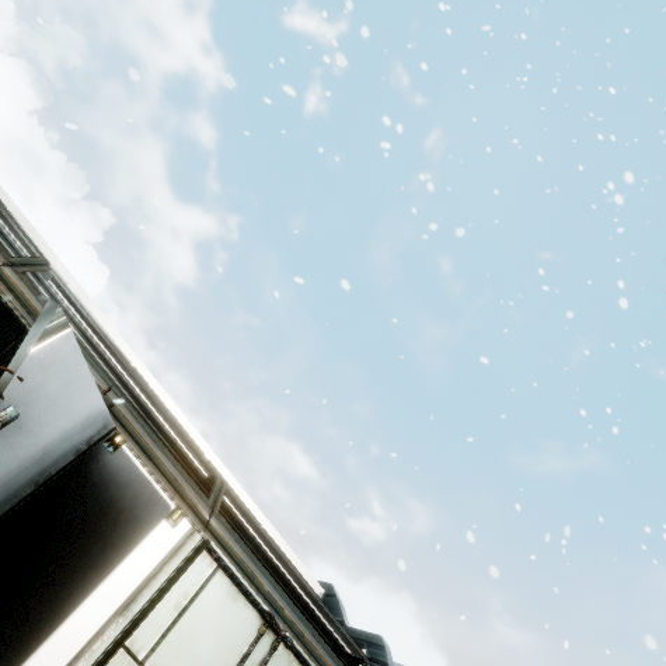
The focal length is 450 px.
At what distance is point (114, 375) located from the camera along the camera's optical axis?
641 centimetres

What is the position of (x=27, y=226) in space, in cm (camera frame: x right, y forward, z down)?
(-507, 738, -178)

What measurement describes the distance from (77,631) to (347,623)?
523cm

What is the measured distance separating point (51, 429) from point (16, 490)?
537 mm

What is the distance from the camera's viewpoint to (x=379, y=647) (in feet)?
23.3

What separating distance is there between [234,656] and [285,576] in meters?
2.34

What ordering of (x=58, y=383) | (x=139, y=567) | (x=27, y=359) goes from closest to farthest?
(x=27, y=359) < (x=58, y=383) < (x=139, y=567)

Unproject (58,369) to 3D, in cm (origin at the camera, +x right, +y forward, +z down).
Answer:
(-234, 386, 30)

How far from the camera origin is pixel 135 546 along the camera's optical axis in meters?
4.50

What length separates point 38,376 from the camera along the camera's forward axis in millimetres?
3732

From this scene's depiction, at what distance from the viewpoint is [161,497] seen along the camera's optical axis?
4.77 m

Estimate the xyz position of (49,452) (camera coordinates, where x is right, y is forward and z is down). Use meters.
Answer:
(-2.50, 4.04, 1.04)

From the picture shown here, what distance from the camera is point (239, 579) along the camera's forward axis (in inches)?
192

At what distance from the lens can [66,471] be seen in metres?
4.31

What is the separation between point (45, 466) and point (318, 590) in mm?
6503

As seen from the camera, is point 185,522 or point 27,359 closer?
point 27,359

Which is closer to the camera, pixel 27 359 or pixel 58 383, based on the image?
pixel 27 359

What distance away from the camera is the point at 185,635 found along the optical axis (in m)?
4.44

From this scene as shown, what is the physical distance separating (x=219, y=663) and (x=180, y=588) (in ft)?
2.71

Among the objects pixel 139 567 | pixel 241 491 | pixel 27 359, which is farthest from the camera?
pixel 241 491

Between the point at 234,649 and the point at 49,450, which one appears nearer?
the point at 49,450

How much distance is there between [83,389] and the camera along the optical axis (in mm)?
4125

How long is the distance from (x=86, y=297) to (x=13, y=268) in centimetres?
285
